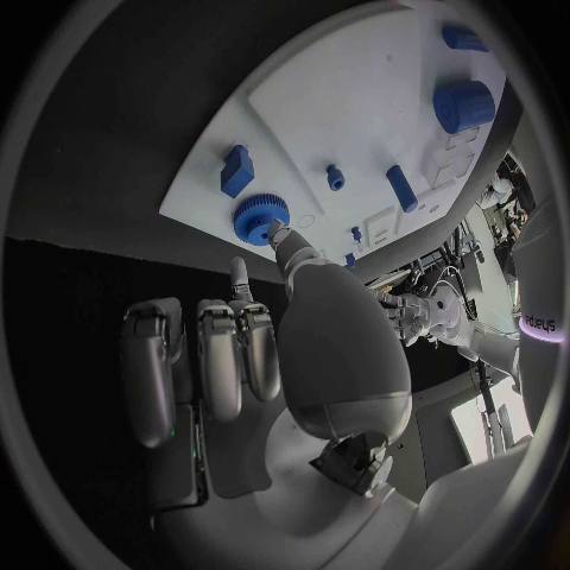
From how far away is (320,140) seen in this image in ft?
0.30

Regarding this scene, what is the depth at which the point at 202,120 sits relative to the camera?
0.249 ft

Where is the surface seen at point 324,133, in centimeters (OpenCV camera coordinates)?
(3.0, -8.1, 8.7)

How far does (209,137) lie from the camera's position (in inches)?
3.25

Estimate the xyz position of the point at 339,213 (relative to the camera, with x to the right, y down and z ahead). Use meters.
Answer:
(0.069, -0.067, 0.174)

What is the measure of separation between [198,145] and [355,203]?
0.16 meters

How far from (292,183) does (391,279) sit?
5.668ft

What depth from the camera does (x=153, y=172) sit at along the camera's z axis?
0.294ft

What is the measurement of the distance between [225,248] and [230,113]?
0.15 meters

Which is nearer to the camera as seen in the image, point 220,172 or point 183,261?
point 220,172

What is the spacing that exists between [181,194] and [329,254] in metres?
0.26

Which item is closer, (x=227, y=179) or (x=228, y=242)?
(x=227, y=179)

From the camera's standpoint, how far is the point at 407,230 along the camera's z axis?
0.935ft

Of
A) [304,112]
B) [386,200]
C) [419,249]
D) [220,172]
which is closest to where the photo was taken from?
[304,112]

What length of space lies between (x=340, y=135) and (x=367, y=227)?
17.7 centimetres

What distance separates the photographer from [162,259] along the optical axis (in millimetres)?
178

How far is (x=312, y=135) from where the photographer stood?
3.43 inches

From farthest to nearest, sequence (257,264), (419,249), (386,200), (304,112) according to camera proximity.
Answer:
1. (419,249)
2. (257,264)
3. (386,200)
4. (304,112)

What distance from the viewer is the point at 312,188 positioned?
0.426 feet

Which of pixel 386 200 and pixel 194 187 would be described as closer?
pixel 194 187

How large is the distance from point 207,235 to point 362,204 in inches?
7.38

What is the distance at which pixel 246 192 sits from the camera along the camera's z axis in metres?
0.13

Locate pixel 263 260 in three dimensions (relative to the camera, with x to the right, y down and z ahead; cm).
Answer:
(-2.9, -3.2, 26.5)
